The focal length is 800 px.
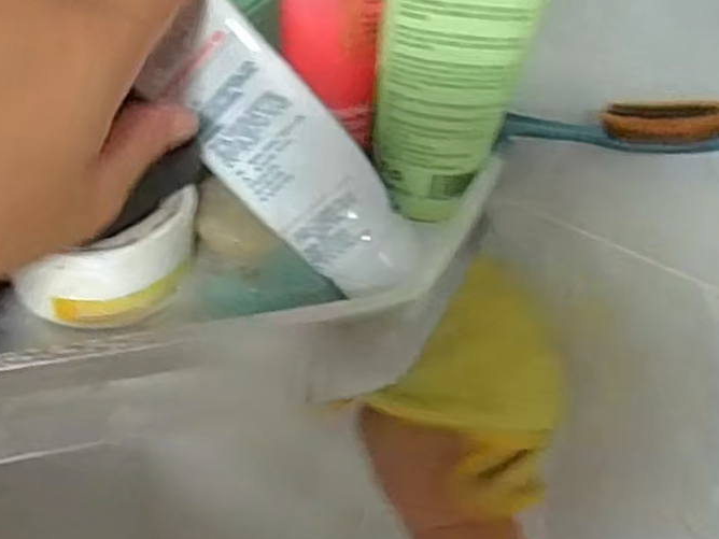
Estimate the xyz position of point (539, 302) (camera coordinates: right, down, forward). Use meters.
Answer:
(0.080, 0.014, 0.373)

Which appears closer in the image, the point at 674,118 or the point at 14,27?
the point at 14,27

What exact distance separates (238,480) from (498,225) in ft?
3.579

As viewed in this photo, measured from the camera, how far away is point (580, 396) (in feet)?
1.295

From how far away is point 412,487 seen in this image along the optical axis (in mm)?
416

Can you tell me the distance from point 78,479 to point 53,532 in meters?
0.050

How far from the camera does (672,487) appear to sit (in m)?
0.420

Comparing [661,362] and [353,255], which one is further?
[661,362]

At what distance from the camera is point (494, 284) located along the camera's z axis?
1.224 feet

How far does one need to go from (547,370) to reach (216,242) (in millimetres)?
175

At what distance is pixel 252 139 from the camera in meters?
0.279

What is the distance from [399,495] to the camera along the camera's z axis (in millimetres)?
419

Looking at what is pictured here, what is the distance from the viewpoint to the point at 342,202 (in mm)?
273

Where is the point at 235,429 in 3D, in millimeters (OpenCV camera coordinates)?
(-209, 262, 1349)

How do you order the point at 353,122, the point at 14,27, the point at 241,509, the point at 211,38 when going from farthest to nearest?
the point at 241,509 > the point at 353,122 > the point at 211,38 > the point at 14,27

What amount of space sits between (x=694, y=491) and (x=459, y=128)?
241 millimetres

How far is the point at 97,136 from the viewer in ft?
0.629

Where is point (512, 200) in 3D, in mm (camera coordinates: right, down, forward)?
(65, -31, 354)

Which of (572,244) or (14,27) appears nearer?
(14,27)

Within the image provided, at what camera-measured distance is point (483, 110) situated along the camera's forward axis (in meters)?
0.275

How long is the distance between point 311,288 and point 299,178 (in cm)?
4.3

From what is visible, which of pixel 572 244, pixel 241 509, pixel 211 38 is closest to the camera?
pixel 211 38
